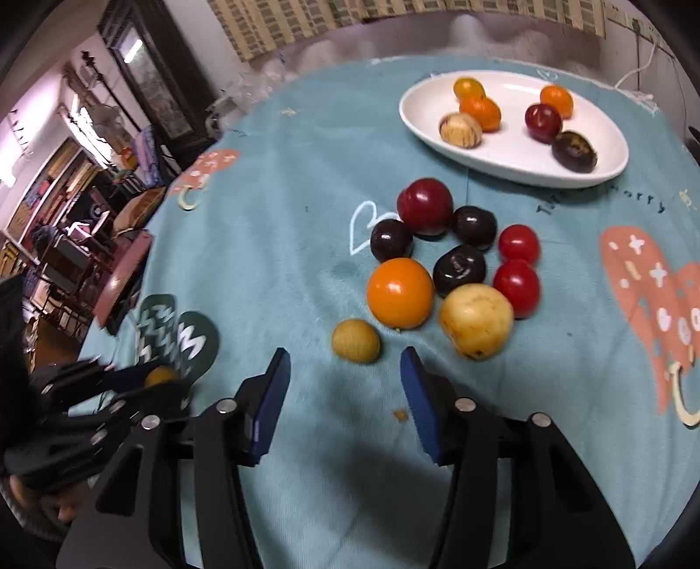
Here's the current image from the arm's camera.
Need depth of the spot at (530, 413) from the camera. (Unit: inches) Its depth is about 4.1 in.
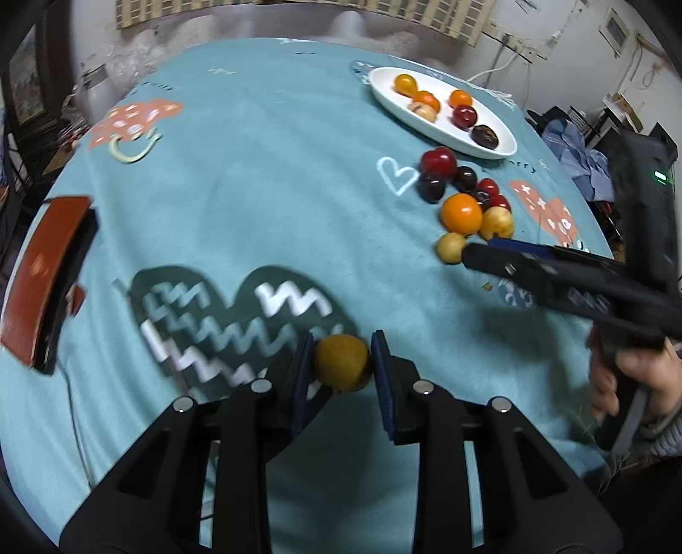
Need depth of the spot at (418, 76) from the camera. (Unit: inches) Its depth is about 14.8 in.
